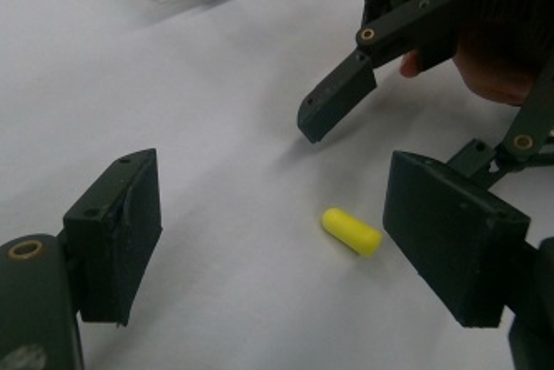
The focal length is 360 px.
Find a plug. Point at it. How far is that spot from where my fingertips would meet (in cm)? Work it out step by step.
Where the fingertips would meet: at (268, 176), depth: about 11.2 cm
Plug: at (353, 230), depth: about 15.2 cm
Ahead = object depth - fingertip depth = 15.2 - 11.2 = 4.0 cm
Right of the fingertips: about 4.0 cm
Down from the fingertips: about 2.4 cm
Total distance = sqrt(ahead^2 + right^2 + down^2) = sqrt(4.0^2 + 4.0^2 + 2.4^2) = 6.1 cm
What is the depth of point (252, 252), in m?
0.145
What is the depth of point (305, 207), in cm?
16.3
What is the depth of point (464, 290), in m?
0.073
